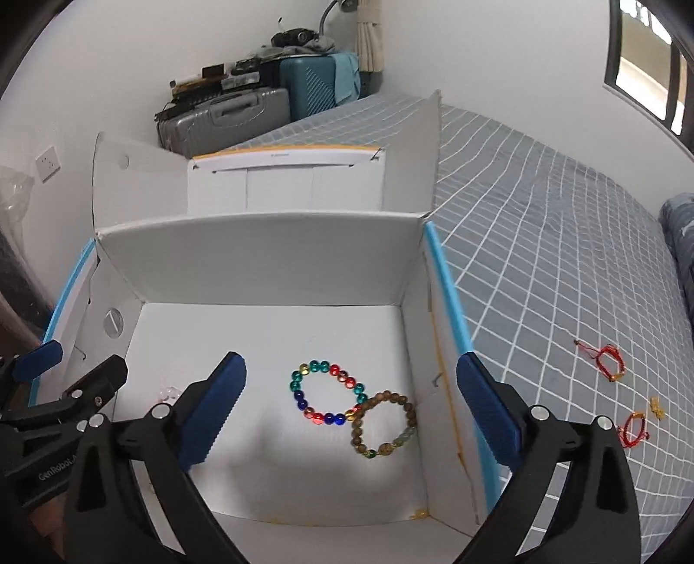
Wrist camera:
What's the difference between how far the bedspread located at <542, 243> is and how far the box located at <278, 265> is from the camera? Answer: 18.7cm.
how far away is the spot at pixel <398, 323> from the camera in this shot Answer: 27.8cm.
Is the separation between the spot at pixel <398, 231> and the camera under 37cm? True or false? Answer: True.
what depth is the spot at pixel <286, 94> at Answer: 76.1cm.
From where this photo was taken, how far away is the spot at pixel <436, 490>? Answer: 15.2cm.
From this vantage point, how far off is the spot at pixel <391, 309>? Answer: 28.8cm.
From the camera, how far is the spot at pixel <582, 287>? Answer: 34.9cm.
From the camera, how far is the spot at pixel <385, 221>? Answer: 20.5cm.
